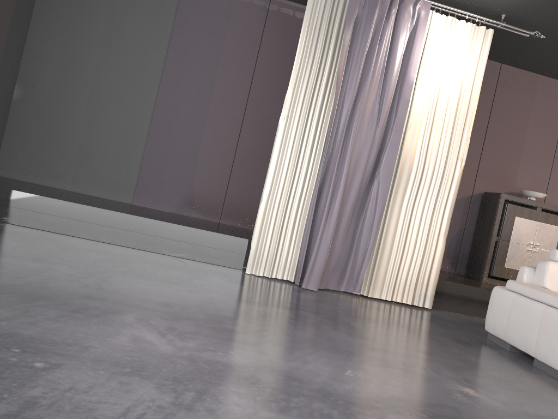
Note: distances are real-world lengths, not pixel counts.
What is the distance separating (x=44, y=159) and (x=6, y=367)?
405 centimetres

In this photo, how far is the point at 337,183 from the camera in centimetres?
442

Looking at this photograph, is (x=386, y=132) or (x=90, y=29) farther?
(x=90, y=29)

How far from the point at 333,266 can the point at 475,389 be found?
198cm

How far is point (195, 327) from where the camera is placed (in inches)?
102

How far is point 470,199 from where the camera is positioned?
605cm

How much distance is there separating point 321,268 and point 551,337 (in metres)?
1.85

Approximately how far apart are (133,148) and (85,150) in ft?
1.69

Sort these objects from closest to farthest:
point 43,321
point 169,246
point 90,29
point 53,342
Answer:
point 53,342, point 43,321, point 169,246, point 90,29

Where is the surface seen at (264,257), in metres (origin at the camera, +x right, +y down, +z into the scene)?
(-0.14, 0.66, 4.48)

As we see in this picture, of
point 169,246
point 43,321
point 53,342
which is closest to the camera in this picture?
point 53,342

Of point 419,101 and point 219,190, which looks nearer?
point 419,101

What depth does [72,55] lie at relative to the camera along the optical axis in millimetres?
5299

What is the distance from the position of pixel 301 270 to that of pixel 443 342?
4.46 ft

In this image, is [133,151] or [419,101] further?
[133,151]

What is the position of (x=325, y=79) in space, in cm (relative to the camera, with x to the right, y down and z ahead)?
(43, -99, 454)

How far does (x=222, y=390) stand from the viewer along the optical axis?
6.23 feet

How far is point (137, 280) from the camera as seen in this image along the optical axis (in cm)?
331

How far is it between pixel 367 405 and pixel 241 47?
4386 millimetres

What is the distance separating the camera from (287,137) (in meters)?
4.49

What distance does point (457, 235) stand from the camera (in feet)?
19.8

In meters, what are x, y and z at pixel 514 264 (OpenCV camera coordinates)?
(2.79, 0.94, 5.71)

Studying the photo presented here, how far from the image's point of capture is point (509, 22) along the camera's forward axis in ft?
16.0
